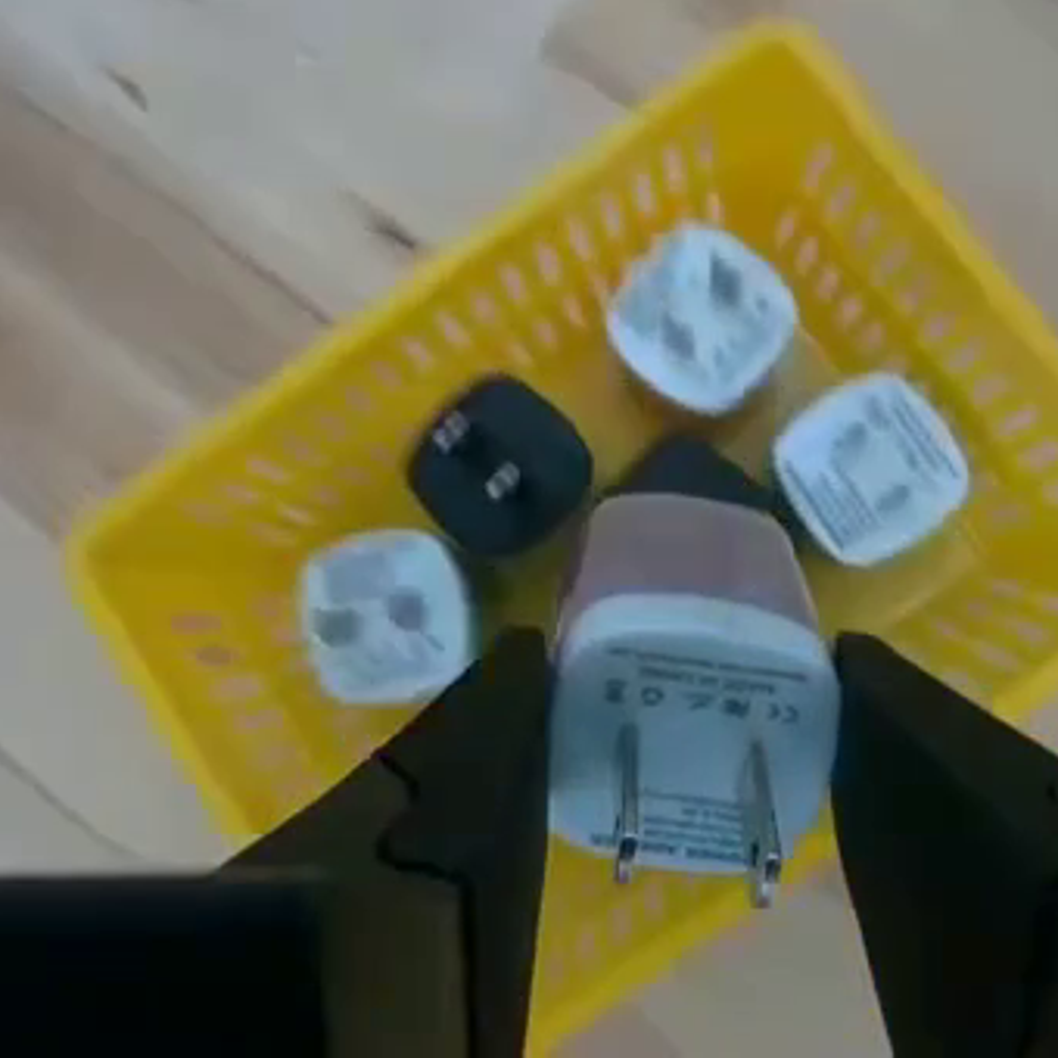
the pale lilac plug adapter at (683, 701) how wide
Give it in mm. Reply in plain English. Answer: Width-wise, the pale lilac plug adapter at (683, 701) comes in at 26 mm.
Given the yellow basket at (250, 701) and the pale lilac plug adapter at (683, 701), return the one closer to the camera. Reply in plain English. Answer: In the depth comparison of the yellow basket at (250, 701) and the pale lilac plug adapter at (683, 701), the closer one is the pale lilac plug adapter.
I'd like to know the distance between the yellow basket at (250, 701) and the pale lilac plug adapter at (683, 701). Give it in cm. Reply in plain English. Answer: Going straight from the yellow basket at (250, 701) to the pale lilac plug adapter at (683, 701) covers 10.9 cm.
